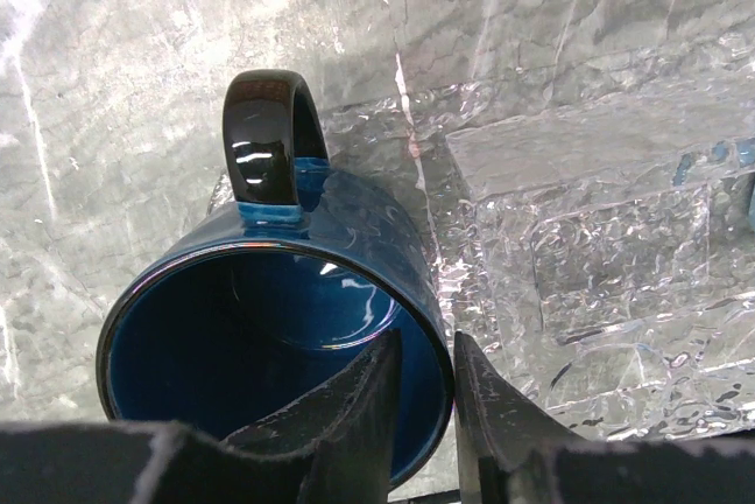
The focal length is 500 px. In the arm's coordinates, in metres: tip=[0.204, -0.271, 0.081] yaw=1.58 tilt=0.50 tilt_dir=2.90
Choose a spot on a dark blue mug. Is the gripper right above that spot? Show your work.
Dark blue mug: pixel (295, 274)
Spot straight below the gripper: (426, 342)
Gap right in the image ≈ -0.046 m
Gap up in the image ≈ -0.002 m
Image right, in the arm's axes = (cos(yaw), sin(yaw)) = (cos(1.58), sin(1.58)) = (-0.009, 1.000)
Image up, in the arm's axes = (-sin(yaw), cos(yaw)) = (-1.000, -0.009)
Move = gap right × image right + gap up × image up = -0.046 × (-0.009, 1.000) + (-0.002) × (-1.000, -0.009) = (0.002, -0.046) m
New position = tip + move = (0.204, -0.271) + (0.002, -0.046) = (0.206, -0.317) m
Distance to move = √(0.002² + (-0.046)²) = 0.046 m
Lined up (within 0.02 m)? 0.046 ≥ 0.02, so no
